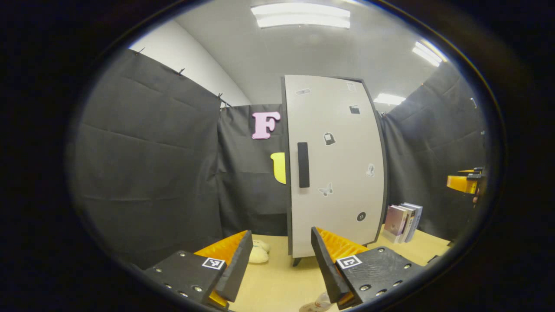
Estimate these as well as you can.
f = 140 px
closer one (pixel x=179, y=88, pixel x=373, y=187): pixel x=373, y=187
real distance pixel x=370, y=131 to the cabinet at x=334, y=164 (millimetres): 213
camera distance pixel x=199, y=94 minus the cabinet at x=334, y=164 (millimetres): 657
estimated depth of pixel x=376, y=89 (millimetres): 2141
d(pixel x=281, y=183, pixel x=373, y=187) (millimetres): 864
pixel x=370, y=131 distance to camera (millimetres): 414
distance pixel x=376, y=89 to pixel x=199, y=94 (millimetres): 3325
